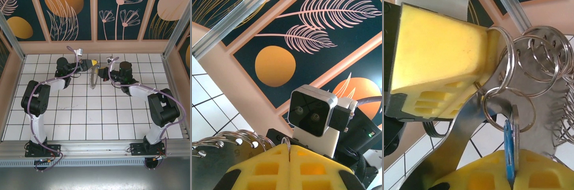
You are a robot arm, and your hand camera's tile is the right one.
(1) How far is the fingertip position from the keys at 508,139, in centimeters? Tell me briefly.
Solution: The separation between the fingertips and the keys at 508,139 measures 2.2 centimeters.
